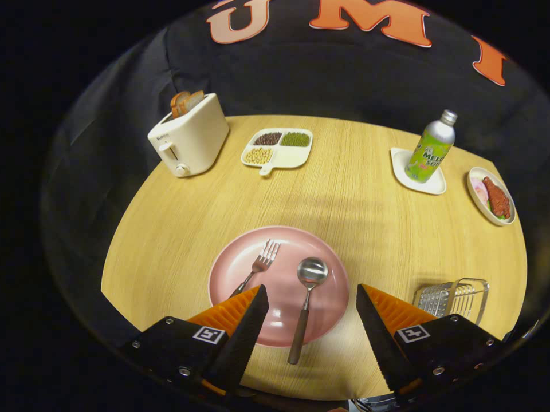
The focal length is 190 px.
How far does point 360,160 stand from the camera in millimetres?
385

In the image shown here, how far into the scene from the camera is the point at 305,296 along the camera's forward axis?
0.767ft

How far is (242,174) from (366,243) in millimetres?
300

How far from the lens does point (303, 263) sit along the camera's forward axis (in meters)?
0.251

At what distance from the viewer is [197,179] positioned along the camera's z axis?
0.426 metres

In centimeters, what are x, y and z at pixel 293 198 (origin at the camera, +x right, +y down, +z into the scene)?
(3.3, -1.7, 34.8)

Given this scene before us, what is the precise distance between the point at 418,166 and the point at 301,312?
37.2cm

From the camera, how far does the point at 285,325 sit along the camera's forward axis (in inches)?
8.38

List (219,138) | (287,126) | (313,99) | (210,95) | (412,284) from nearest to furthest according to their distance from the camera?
1. (412,284)
2. (210,95)
3. (219,138)
4. (287,126)
5. (313,99)

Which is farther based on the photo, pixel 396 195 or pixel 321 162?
pixel 321 162

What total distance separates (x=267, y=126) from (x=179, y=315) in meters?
0.593

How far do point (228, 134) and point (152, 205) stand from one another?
1.060ft

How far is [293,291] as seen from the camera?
0.242 meters

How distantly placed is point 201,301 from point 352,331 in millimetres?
240

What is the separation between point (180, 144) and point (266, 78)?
18.32 inches

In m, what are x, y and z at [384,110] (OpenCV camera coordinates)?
(0.348, -0.384, 0.480)

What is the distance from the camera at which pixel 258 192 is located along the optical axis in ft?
1.211

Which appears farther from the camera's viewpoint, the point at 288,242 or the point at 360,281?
the point at 288,242

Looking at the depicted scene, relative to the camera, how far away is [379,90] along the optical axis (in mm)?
421

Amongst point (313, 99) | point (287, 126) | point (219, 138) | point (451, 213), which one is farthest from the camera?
point (313, 99)

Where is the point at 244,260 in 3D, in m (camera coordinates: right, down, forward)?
(-0.050, 0.096, 0.279)

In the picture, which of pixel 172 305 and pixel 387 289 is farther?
pixel 172 305

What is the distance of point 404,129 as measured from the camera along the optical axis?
1.640 ft
